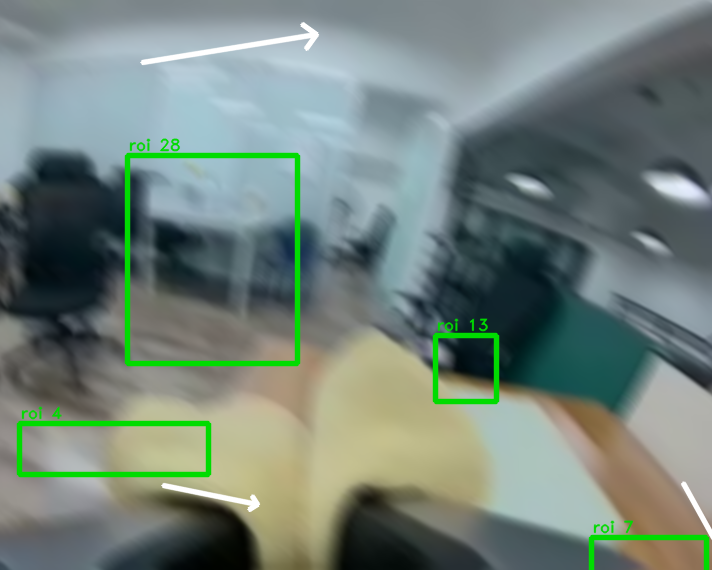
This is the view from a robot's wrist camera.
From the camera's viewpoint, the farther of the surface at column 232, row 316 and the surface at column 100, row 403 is the surface at column 232, row 316.
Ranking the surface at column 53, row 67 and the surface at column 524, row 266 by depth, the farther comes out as the surface at column 53, row 67.
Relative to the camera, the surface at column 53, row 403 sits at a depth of 1.02 metres.
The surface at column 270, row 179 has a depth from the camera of 3.17 metres.
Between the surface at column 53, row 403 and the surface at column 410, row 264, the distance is 3.28 metres.
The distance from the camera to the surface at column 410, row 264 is 3.54 metres.
